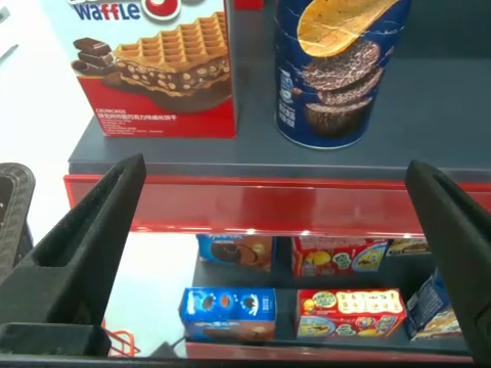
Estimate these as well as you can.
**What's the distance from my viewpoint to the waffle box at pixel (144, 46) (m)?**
Roughly 0.187m from the viewpoint.

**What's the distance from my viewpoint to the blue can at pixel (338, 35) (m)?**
Roughly 0.172m from the viewpoint.

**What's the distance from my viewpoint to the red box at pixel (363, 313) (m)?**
Roughly 0.468m from the viewpoint.

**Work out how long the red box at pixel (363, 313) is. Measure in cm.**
I make the red box at pixel (363, 313) about 15.4cm.

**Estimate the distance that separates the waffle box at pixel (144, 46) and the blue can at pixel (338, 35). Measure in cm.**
~10.6cm

